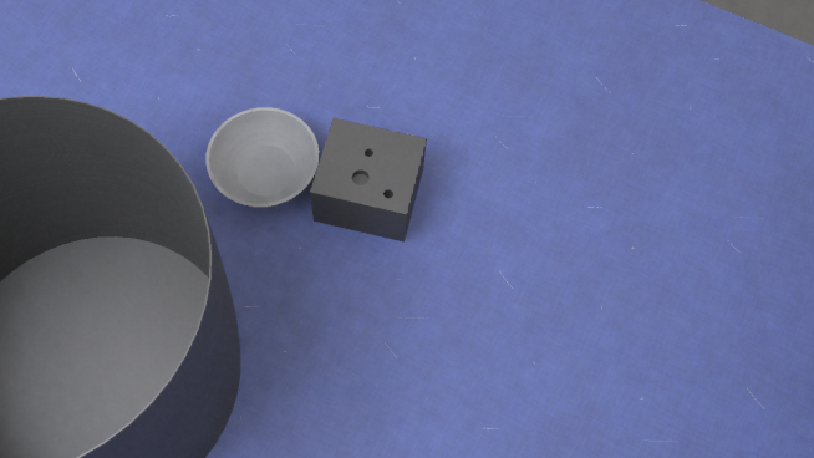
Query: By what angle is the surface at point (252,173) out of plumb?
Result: approx. 90 deg
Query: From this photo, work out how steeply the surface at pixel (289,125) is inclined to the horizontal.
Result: approx. 62 deg
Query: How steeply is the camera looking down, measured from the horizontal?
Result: approx. 66 deg
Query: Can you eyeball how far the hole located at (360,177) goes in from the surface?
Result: approx. 0.3 inches
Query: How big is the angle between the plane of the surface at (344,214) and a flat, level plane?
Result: approx. 90 deg
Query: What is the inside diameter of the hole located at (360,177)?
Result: approx. 0.6 inches
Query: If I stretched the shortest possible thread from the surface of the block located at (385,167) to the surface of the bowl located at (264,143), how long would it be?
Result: approx. 0.2 inches
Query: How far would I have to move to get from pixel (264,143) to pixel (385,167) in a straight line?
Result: approx. 5.2 inches
